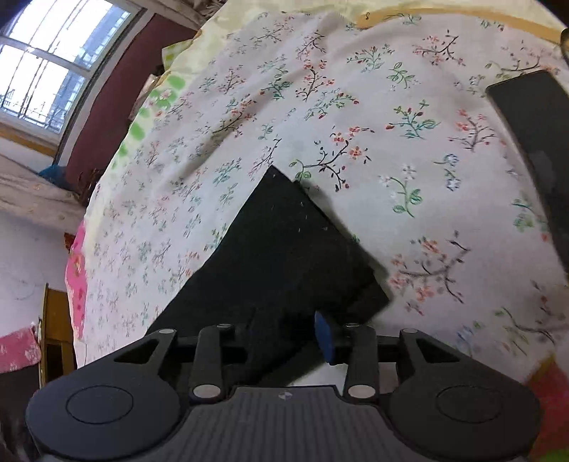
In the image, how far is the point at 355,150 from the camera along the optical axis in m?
0.187

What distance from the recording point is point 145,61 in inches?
50.97

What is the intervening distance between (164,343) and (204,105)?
1.315 ft

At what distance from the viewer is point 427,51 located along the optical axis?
0.503 ft

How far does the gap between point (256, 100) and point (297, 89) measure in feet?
0.215

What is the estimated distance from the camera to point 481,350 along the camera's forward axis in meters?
0.107

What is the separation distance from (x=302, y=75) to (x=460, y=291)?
0.890 ft

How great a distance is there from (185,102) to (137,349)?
0.453m

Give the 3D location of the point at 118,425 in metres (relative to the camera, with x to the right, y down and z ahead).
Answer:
(-0.036, 0.037, 0.037)

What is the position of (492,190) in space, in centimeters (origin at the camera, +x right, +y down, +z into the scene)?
(11.6, -3.3, 11.4)

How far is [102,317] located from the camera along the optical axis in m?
0.458

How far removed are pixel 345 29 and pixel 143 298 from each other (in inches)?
18.13

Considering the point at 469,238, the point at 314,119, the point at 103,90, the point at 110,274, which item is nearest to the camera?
the point at 469,238

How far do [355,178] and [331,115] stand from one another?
0.242 feet

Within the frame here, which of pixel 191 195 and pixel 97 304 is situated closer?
pixel 191 195

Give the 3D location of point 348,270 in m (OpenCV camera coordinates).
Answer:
(0.036, 0.014, 0.158)

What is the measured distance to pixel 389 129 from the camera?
171 millimetres

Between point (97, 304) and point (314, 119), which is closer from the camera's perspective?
point (314, 119)

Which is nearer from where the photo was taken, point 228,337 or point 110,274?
point 228,337

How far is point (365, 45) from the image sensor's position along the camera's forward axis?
0.665 feet

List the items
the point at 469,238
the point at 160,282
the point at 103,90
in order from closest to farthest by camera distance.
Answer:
the point at 469,238 → the point at 160,282 → the point at 103,90

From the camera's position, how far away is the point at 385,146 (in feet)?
0.560

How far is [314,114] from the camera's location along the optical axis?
226mm
